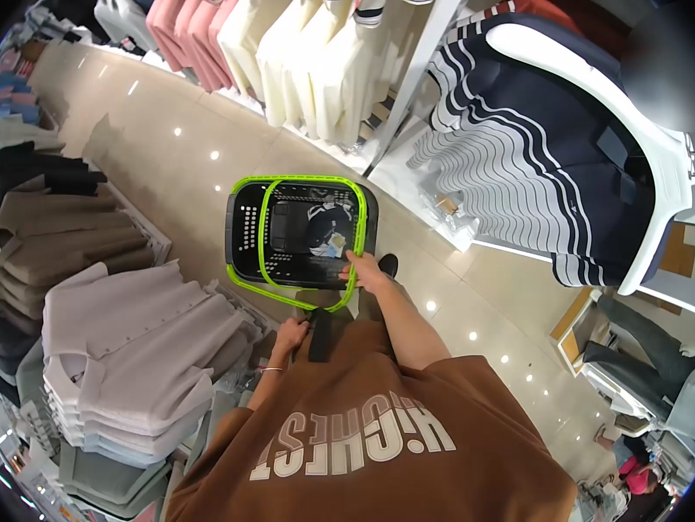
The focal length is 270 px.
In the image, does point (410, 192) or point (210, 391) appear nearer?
point (210, 391)

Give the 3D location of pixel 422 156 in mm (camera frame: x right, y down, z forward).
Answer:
(214, -299, 700)

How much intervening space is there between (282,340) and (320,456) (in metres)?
0.386

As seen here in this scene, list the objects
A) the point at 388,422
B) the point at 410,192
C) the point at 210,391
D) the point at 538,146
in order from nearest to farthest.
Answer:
the point at 388,422, the point at 538,146, the point at 210,391, the point at 410,192

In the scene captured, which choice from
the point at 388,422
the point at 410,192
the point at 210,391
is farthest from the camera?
the point at 410,192

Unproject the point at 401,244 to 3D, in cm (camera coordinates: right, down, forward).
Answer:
(26.5, -8.2, 129.9)

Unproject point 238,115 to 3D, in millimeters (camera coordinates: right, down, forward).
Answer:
(-610, -829, 1251)

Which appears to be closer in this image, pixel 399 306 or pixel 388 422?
pixel 388 422

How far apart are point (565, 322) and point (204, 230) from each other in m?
2.417

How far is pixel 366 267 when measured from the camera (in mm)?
608

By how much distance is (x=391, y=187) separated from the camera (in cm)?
118.5

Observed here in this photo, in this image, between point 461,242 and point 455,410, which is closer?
point 455,410

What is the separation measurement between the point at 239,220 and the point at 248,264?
0.173 metres

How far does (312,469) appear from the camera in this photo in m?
0.176

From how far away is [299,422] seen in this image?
0.238 m

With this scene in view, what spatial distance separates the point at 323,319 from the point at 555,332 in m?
1.725

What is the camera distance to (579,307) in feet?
4.384

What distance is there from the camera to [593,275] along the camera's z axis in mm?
365

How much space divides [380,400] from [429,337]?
6.49 inches

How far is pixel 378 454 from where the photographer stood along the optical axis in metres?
0.178

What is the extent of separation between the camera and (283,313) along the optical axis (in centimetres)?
145.3

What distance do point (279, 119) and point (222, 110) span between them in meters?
1.051

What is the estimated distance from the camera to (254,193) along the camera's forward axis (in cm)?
104.1
